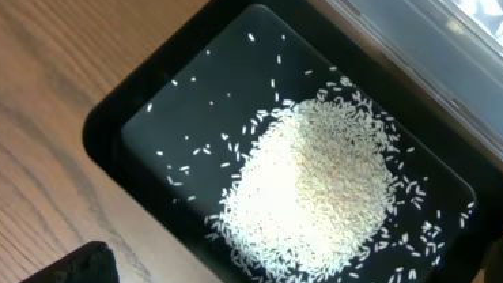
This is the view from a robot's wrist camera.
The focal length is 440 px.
What is the forward (approach-axis) distance from the jaw tips to the black tray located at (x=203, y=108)? [millimeters]

237

Figure out whether the black tray lies left or right of the hand.

left

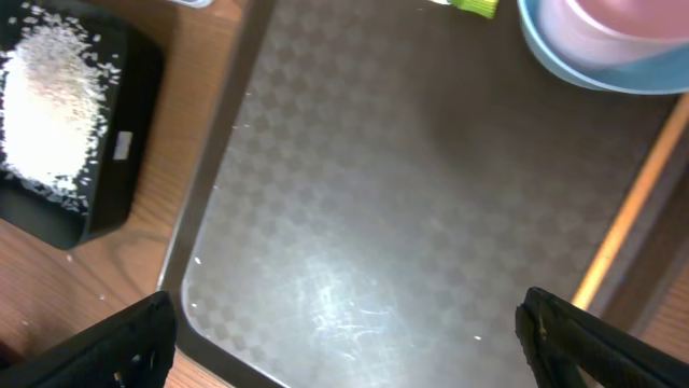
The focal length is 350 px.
What is the forward (approach-axis) distance from the jaw tips to the bowl located at (x=654, y=75)? [millimeters]

92

Figure out whether the bowl located at (x=654, y=75) lies left or right of the hand.

right

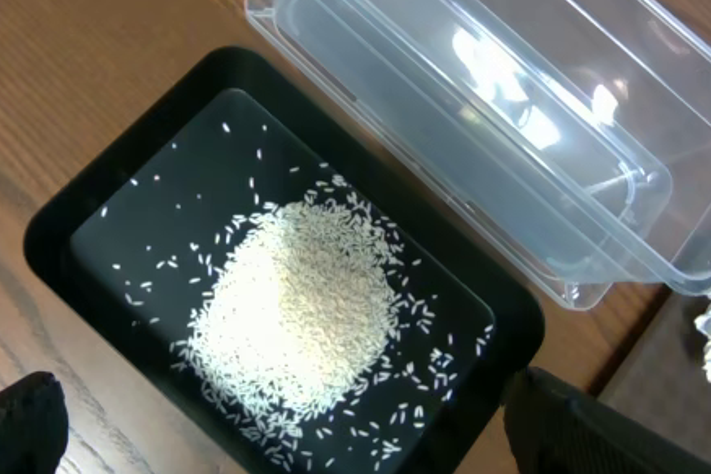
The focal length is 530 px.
What is the forward (approach-axis) distance from the jaw tips to the black tray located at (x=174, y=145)? [millimeters]

267

Figure out whether the black tray lies left or right of the hand.

left

